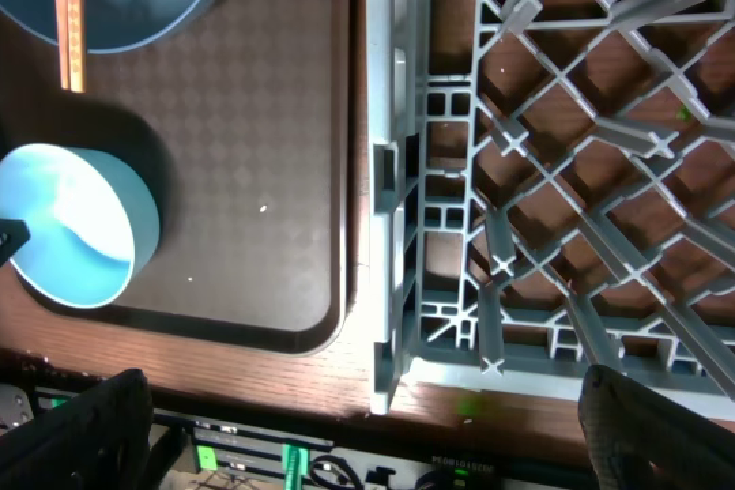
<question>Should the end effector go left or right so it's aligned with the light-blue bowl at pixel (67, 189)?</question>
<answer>Left.</answer>
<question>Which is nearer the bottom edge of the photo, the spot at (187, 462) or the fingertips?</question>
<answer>The spot at (187, 462).</answer>
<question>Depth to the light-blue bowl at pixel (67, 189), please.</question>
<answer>About 34.1 cm.</answer>
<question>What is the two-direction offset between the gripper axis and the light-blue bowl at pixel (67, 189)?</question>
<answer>22.6 cm left; 3.3 cm down.</answer>
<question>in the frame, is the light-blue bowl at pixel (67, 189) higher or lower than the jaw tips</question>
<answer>Higher.</answer>
